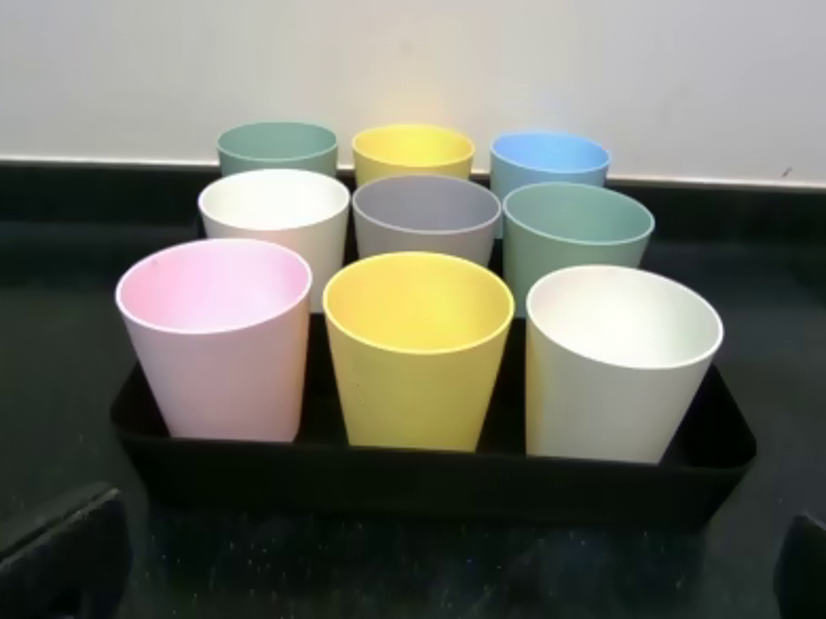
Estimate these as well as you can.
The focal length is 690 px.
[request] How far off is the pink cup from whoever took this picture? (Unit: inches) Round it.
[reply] 10 inches
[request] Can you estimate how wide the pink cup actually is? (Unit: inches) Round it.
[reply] 3 inches
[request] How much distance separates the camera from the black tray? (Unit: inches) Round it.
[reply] 12 inches
